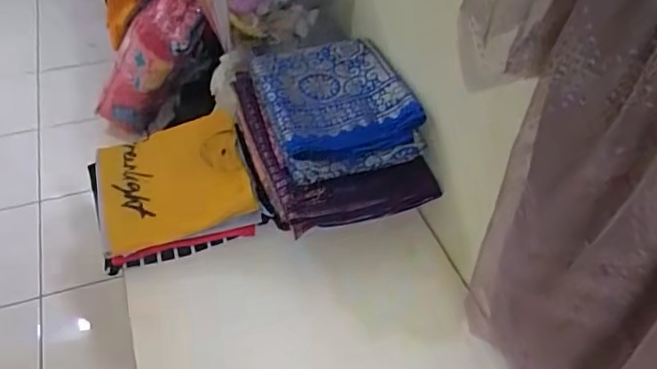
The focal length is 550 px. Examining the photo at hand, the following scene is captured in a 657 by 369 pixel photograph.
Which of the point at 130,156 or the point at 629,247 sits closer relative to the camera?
the point at 629,247

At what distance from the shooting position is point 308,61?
934 mm

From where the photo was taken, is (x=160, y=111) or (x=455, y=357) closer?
(x=455, y=357)

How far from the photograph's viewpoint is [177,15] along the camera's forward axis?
1845 mm

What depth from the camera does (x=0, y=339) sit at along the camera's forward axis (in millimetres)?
1682

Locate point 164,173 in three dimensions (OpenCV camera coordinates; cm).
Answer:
(-28.3, -1.9, 94.9)

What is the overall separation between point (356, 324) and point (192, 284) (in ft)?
0.871

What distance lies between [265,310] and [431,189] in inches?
12.65

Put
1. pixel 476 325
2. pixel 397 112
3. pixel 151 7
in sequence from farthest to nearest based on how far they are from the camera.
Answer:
pixel 151 7 > pixel 397 112 > pixel 476 325

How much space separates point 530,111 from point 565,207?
0.332ft

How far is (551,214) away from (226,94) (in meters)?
0.917

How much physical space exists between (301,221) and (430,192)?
0.209 m

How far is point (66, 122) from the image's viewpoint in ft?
7.428

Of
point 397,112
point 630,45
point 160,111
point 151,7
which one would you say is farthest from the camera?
point 160,111

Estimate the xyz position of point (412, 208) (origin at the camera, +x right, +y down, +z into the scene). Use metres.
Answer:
(0.132, 0.039, 0.867)

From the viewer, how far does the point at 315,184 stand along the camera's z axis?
2.669 feet

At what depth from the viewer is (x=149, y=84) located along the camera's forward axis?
2.046 m

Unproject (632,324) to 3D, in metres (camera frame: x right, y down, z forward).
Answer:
(0.284, 0.130, 0.512)

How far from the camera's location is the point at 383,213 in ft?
2.829

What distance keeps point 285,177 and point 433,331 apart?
32.4 cm

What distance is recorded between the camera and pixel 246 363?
855mm

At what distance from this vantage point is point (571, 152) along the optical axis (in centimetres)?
51.1

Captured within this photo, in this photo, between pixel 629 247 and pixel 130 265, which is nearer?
pixel 629 247
